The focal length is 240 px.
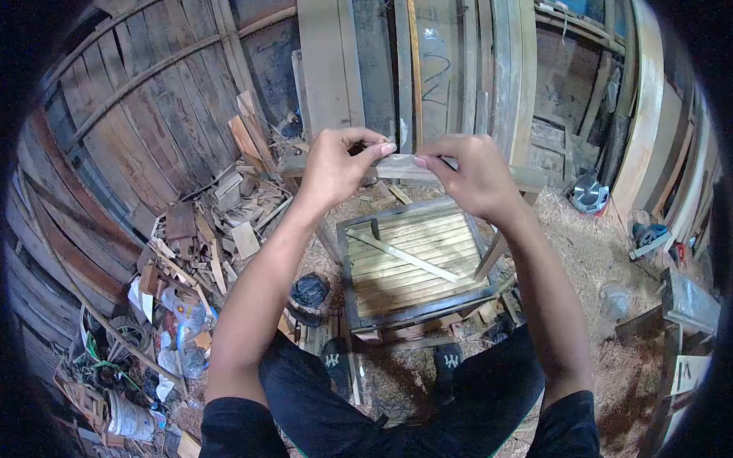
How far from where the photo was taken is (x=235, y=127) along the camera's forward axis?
4.417ft

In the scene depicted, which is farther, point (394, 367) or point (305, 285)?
point (305, 285)

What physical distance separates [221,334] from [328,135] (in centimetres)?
27.5

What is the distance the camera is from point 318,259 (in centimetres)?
110.7

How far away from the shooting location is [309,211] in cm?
26.0

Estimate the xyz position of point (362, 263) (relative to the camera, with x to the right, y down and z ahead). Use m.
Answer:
(-0.012, 0.095, 0.647)

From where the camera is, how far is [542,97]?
102.2 centimetres

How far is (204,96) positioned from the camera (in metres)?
1.161

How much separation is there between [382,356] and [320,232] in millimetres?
563

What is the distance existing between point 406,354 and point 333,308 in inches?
13.97

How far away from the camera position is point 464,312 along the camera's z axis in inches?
30.23

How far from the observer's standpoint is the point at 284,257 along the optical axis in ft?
0.854

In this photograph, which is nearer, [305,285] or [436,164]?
[436,164]

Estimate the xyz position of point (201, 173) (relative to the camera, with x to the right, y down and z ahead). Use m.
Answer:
(-1.236, -0.428, 1.426)

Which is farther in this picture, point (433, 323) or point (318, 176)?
point (433, 323)

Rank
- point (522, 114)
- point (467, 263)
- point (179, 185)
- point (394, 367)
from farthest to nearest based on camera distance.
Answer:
1. point (179, 185)
2. point (522, 114)
3. point (394, 367)
4. point (467, 263)

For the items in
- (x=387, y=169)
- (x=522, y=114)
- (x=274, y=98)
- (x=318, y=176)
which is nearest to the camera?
(x=318, y=176)

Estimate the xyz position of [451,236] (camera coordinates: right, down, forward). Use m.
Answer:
(0.241, 0.019, 0.640)

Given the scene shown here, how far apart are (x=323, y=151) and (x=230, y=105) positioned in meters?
1.689

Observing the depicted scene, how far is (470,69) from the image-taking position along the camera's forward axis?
81.8 centimetres

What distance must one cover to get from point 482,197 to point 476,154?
0.046 meters

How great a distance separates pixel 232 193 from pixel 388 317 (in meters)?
1.194

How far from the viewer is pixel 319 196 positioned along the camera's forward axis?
0.844 feet
